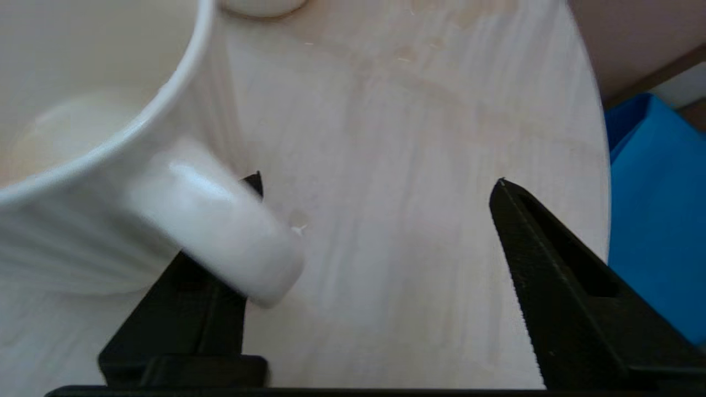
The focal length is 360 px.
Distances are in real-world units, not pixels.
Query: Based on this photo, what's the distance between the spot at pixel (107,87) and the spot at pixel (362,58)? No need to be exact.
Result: 118 mm.
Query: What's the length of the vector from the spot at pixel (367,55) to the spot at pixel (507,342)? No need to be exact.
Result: 152 mm.
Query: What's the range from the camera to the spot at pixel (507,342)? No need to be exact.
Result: 148 mm.
